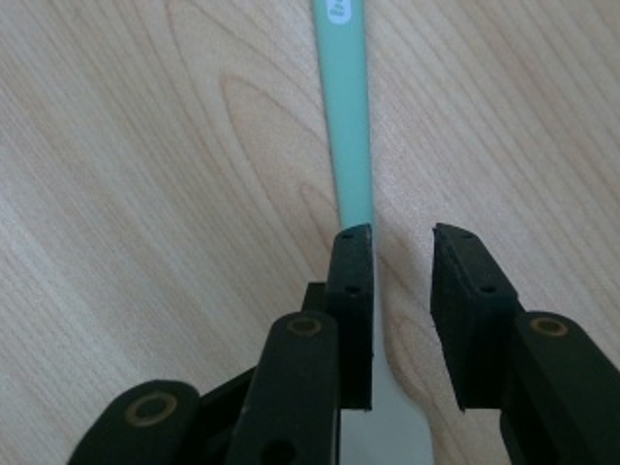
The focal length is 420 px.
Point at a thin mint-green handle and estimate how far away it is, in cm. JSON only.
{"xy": [349, 171], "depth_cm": 12.3}
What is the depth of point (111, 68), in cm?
12.1
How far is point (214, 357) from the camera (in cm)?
12.5
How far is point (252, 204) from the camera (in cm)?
12.5
